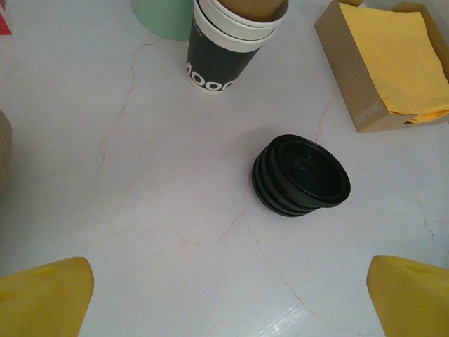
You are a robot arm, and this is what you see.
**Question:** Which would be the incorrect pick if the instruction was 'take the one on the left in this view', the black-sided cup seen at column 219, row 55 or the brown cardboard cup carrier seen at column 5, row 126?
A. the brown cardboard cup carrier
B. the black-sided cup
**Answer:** B. the black-sided cup

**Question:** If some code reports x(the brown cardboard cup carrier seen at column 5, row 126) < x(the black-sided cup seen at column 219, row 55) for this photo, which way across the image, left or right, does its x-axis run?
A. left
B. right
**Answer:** B. right

